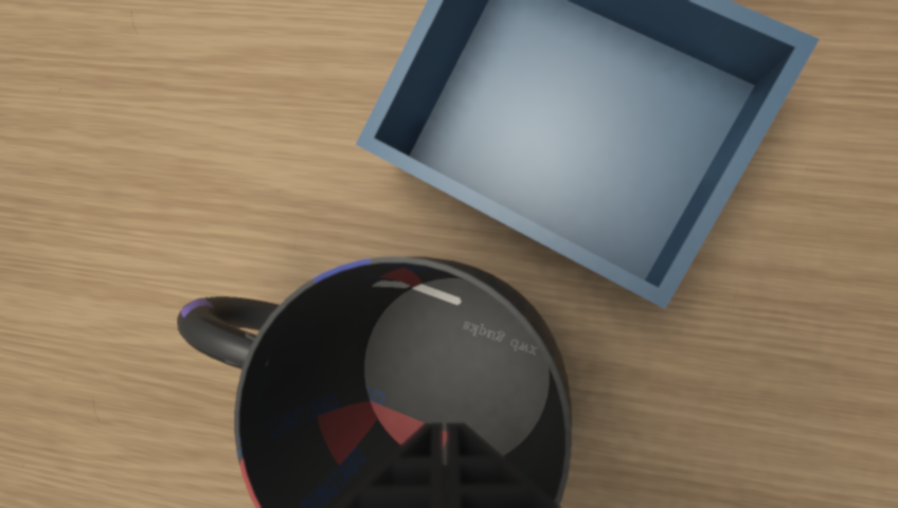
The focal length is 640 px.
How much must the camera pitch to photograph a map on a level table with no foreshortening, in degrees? 12
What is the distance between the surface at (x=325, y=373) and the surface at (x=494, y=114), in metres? 0.102
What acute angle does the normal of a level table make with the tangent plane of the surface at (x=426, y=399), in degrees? 90
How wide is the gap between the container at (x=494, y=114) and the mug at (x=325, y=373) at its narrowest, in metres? 0.014
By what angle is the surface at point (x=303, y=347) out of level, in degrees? 87
